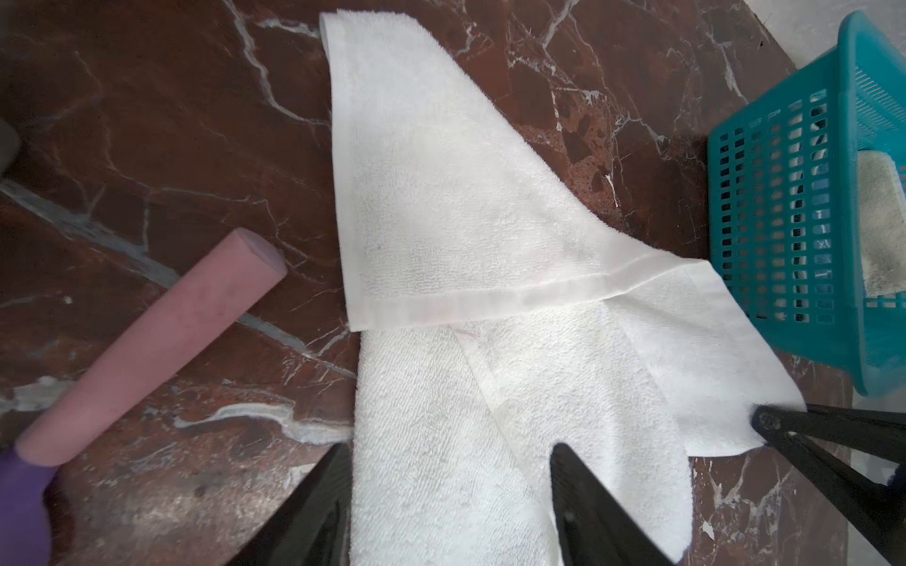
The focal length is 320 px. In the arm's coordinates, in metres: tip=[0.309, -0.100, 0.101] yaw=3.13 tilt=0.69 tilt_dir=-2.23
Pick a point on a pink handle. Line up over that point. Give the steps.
Pink handle: at (156, 343)
Where the gripper would land: (380, 397)
Offset right in the picture ~ -0.086 m
Offset up in the picture ~ 0.031 m
Picture right, in the arm's axes = (cos(yaw), sin(yaw)) = (cos(3.13), sin(3.13)) = (-1.000, 0.012)
Picture up, in the arm's axes = (-sin(yaw), cos(yaw)) = (-0.012, -1.000)
Move = offset right * picture right + offset up * picture up = -0.086 * (-1.000, 0.012) + 0.031 * (-0.012, -1.000) = (0.086, -0.032) m
Target = tip + move = (0.309, -0.100) + (0.086, -0.032) = (0.395, -0.132) m
Distance to move = sqrt(0.086**2 + (-0.032)**2) = 0.092 m
Lined up already (within 0.02 m)? 0.092 >= 0.02, so no
